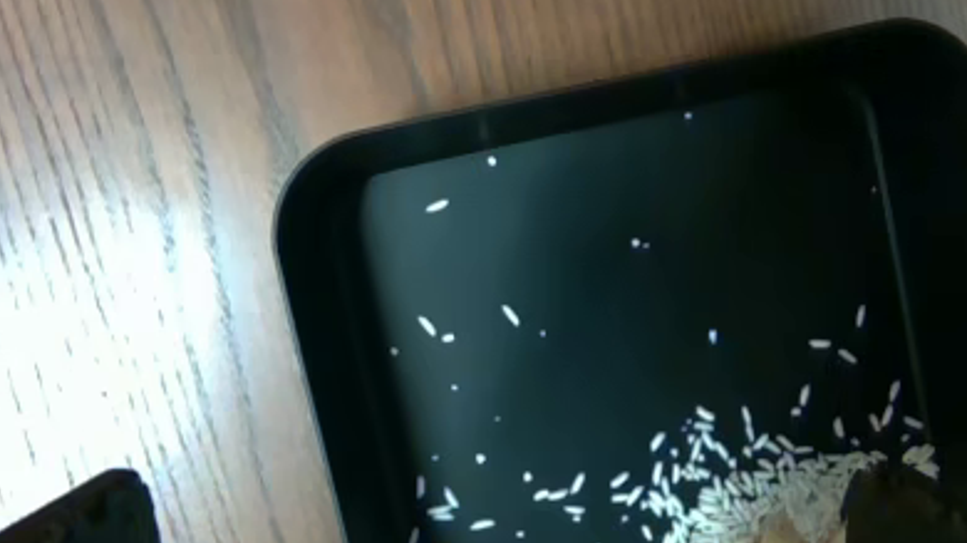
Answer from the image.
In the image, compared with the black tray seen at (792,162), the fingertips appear lower.
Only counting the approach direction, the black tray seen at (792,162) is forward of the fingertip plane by 16 cm.
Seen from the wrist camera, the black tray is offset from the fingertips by 9 cm right.
